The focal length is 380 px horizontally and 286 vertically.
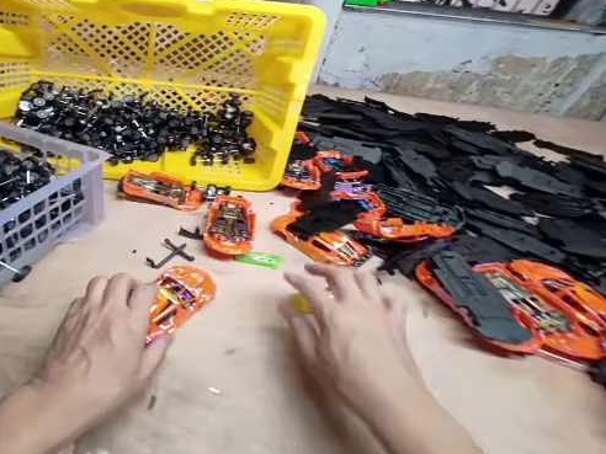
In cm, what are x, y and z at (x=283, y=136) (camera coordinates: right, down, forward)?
(-2.5, -19.7, 64.7)

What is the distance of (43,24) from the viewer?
0.57 metres

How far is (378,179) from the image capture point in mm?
814

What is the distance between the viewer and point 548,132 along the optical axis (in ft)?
5.75

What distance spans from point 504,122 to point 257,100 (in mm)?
1271

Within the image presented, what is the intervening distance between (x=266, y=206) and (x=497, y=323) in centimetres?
33.7

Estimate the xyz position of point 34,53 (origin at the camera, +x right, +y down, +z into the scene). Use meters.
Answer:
(-0.538, -0.453, 0.597)

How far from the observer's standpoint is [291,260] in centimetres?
58.2

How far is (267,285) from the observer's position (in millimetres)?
521

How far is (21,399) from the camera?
27.5cm

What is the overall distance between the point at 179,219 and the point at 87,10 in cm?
56.6

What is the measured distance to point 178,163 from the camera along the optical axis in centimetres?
69.5

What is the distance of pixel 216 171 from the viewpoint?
2.328 feet

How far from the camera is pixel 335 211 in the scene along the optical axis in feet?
2.21

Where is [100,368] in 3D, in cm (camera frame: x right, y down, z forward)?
(-14.8, 13.6, 30.2)

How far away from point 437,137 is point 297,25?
2.361ft
